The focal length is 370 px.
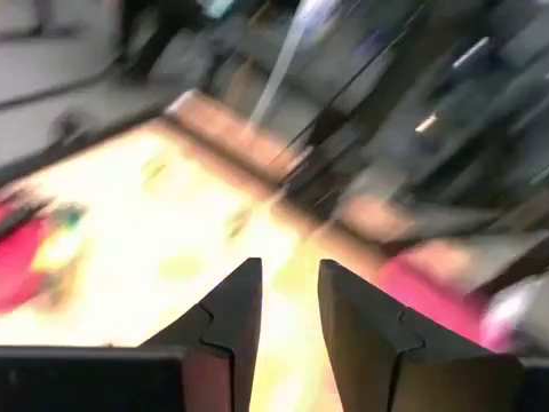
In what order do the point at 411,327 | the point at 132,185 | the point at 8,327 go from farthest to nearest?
1. the point at 132,185
2. the point at 8,327
3. the point at 411,327

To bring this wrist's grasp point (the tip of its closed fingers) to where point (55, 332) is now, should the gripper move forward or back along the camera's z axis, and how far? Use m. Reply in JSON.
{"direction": "forward", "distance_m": 0.271}

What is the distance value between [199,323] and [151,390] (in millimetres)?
30

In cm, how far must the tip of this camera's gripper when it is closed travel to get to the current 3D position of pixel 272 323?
42.0

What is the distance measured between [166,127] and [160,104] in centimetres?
6.6

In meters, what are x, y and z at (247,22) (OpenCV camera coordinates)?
(-0.167, -1.113, 2.241)

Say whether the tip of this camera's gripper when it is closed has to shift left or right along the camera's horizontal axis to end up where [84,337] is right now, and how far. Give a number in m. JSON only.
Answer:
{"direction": "left", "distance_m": 0.212}

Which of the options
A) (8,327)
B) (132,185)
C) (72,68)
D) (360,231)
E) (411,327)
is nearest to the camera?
(411,327)

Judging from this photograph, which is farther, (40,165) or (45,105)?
(45,105)

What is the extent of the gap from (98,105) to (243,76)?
36.86 inches

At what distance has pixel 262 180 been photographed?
0.744 metres

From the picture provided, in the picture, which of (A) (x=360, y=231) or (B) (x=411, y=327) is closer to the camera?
(B) (x=411, y=327)

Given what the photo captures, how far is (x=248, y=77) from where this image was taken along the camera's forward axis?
2440 millimetres

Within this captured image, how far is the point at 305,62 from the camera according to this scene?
39.60 inches

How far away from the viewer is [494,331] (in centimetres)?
60.7

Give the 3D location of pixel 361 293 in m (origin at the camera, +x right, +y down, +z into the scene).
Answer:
(0.019, 0.019, 0.082)

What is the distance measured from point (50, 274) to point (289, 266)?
1.120 feet

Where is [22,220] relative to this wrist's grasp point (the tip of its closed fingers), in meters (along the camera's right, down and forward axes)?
(-0.298, -0.004, 0.302)

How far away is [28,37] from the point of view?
256.5cm

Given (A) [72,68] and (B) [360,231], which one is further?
(A) [72,68]

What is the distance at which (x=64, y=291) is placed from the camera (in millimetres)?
417

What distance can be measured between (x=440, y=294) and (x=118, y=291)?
537 millimetres

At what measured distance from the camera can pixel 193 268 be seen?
1.709 ft

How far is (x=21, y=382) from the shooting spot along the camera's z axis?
34 millimetres

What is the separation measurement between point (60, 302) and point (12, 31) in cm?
299.9

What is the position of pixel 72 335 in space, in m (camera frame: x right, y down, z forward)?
(-0.219, 0.141, 0.385)

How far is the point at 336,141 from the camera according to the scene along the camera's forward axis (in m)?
0.650
